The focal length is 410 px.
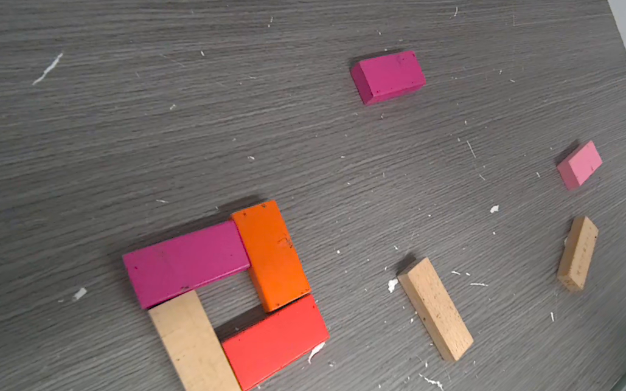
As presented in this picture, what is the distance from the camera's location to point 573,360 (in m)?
0.35

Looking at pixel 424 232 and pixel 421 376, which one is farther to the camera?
pixel 424 232

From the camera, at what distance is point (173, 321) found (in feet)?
0.74

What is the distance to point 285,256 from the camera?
25.9 cm

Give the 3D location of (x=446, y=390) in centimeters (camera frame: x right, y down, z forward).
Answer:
(10.4, 14.1, 29.1)

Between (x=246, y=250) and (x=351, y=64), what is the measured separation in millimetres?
174

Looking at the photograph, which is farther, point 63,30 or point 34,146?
point 63,30

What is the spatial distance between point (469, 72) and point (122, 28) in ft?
0.96

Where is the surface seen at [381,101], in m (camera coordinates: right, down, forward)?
(0.060, -0.072, 0.344)

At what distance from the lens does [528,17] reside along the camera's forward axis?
1.538 ft

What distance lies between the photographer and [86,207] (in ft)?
0.79

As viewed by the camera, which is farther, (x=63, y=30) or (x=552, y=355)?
(x=552, y=355)

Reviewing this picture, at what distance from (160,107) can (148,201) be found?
0.06 metres

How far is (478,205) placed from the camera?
356mm

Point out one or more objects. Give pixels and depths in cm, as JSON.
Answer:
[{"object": "red bar", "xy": [274, 342], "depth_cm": 24.0}, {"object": "orange bar", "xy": [271, 255], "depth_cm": 25.5}, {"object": "magenta bar", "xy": [187, 262], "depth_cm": 23.6}]

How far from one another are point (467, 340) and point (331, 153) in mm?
171

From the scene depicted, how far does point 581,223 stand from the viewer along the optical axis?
39.6 cm

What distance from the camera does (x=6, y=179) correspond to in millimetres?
232
